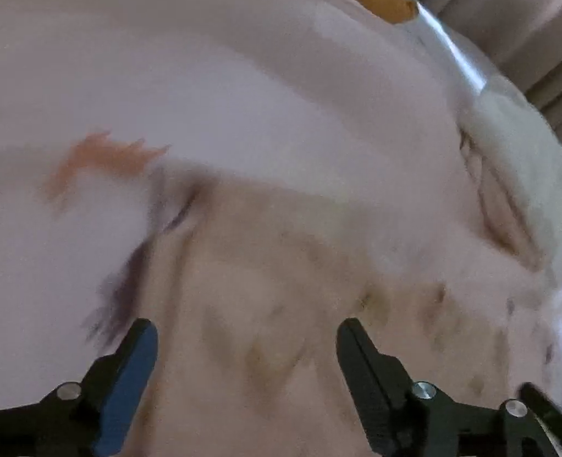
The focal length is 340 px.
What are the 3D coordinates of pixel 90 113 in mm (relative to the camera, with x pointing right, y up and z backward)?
(-124, 78, -191)

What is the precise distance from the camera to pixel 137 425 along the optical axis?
0.129m

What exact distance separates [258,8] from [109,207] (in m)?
0.279

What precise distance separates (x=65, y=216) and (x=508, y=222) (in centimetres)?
52.0

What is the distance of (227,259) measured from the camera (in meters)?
0.199

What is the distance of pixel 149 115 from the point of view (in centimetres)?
21.5

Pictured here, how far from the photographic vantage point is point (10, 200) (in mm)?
141

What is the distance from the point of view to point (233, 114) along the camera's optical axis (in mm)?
260

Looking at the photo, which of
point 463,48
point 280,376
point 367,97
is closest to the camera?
point 280,376

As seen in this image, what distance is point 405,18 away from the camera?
0.454m

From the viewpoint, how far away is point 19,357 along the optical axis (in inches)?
4.47

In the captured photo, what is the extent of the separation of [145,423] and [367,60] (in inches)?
15.84

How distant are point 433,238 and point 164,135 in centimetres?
26.8

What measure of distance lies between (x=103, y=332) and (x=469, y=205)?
1.441ft

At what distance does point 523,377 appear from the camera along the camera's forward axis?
1.120ft

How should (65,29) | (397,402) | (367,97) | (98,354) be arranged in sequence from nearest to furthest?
1. (397,402)
2. (98,354)
3. (65,29)
4. (367,97)

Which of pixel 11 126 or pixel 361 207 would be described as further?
pixel 361 207

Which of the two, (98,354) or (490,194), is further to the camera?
(490,194)

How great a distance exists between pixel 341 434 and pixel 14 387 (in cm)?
18.2

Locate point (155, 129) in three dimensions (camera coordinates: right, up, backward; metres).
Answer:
(-0.083, 0.067, -0.212)

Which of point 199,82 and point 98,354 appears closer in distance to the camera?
point 98,354

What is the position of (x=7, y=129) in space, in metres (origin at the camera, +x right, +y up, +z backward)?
(-0.166, 0.064, -0.154)

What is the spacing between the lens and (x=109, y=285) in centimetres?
15.6
